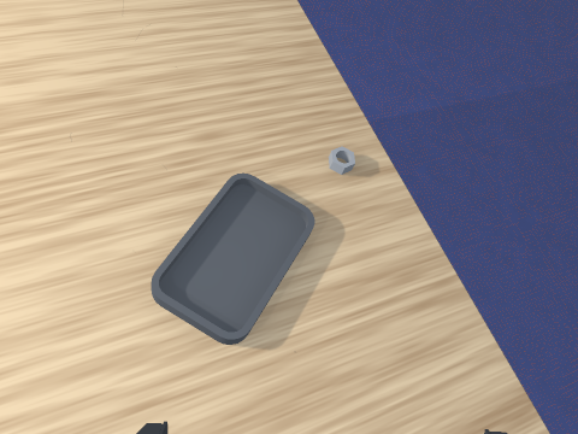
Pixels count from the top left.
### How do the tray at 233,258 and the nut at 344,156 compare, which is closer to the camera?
The tray

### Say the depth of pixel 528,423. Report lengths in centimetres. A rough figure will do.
37 centimetres

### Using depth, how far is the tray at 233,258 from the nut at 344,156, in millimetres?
136 millimetres

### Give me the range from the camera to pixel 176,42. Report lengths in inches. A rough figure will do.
19 inches

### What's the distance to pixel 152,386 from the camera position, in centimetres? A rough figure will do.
33 centimetres

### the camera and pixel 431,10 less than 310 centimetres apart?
Yes

